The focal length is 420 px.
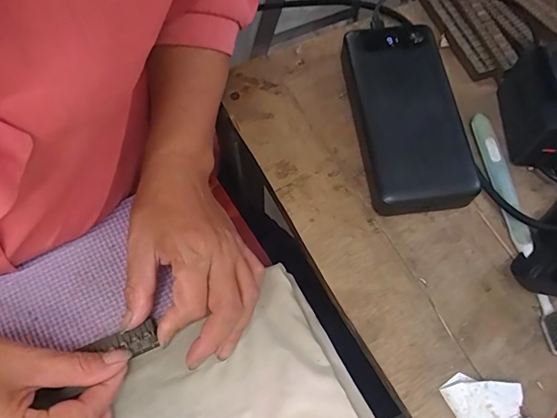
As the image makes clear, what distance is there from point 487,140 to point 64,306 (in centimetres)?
33.2

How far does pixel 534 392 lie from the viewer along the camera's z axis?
24.9 cm

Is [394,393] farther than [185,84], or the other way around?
[185,84]

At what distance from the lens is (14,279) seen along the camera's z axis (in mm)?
305

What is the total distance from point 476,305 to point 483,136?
132 millimetres

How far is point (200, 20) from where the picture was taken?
1.041ft

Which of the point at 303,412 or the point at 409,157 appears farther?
the point at 409,157

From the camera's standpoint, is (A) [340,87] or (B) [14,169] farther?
(A) [340,87]

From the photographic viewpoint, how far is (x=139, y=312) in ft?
0.906

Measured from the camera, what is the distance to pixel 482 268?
28.5 cm

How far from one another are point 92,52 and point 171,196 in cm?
10.1

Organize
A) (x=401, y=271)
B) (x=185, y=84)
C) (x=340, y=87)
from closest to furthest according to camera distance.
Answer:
(x=401, y=271) → (x=185, y=84) → (x=340, y=87)

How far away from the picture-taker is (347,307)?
10.68 inches

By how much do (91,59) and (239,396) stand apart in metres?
0.211

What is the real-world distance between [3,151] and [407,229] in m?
0.240

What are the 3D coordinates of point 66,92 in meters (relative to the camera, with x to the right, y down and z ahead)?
(-0.098, -0.053, 0.206)

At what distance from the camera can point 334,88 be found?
35.2cm

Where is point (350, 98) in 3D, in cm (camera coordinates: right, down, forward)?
(5.8, -8.7, 34.5)

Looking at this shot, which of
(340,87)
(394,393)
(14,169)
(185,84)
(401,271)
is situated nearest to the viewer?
(14,169)

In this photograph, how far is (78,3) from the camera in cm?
19.2

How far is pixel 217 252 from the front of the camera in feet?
0.889

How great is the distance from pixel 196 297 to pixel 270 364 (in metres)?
0.069

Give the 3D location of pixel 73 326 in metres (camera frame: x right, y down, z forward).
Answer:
(-0.143, 0.083, 0.293)
